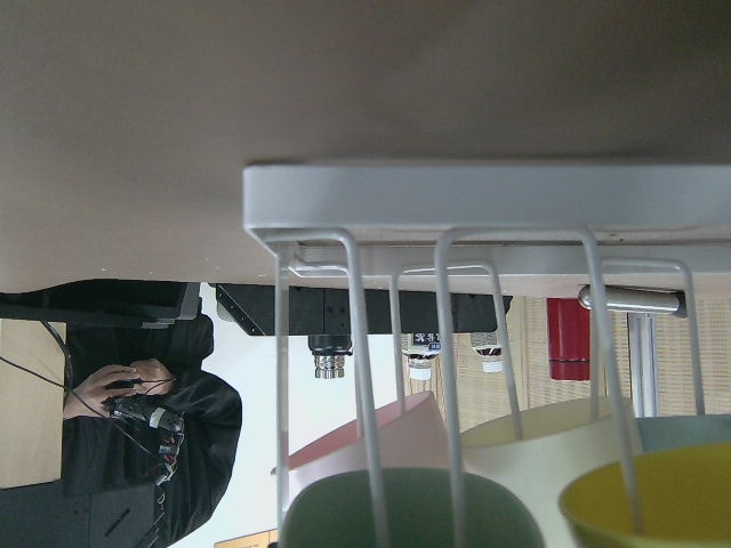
(1) Is pixel (620, 72) farther from the camera than pixel (730, 135), or is it the other way around?
Solution: Pixel (730, 135) is the more distant one.
(2) Compute the norm of the vector from pixel (730, 135) to pixel (665, 249).
Solution: It comes to 16.1cm.
(3) I'd like to know the distance between pixel (316, 34) and pixel (217, 95).
Solution: Straight line: 2.6cm.
